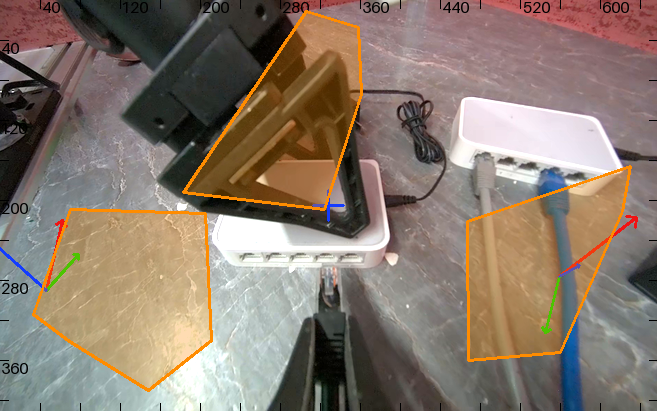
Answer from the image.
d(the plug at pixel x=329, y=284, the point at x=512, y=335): 10.2 cm
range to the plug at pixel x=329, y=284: 9.9 cm
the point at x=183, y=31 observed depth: 7.9 cm
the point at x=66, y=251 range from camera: 15.8 cm
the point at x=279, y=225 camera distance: 13.9 cm
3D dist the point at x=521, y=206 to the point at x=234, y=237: 19.8 cm
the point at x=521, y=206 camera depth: 17.1 cm
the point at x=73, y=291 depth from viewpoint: 14.1 cm
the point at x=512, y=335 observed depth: 12.3 cm
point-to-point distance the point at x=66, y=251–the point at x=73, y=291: 3.4 cm
